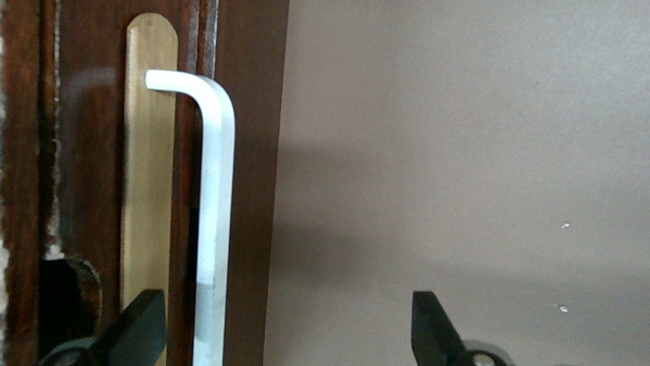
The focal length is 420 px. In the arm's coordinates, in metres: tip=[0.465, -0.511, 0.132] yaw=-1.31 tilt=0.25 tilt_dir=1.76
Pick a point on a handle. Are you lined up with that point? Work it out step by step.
Handle: pixel (214, 100)
Going straight down, the gripper lands at: (350, 226)
Gap right in the image ≈ -0.021 m
Gap up in the image ≈ 0.082 m
Image right, in the arm's axes = (cos(yaw), sin(yaw)) = (cos(-1.31), sin(-1.31)) = (0.258, -0.966)
Image up, in the arm's axes = (-sin(yaw), cos(yaw)) = (0.966, 0.258)
Move = gap right * image right + gap up * image up = -0.021 * (0.258, -0.966) + 0.082 * (0.966, 0.258) = (0.074, 0.041) m
Target = tip + move = (0.465, -0.511) + (0.074, 0.041) = (0.539, -0.470) m
Length of the move = sqrt(0.074^2 + 0.041^2) = 0.085 m
Lined up (within 0.02 m)? 0.085 >= 0.02, so no
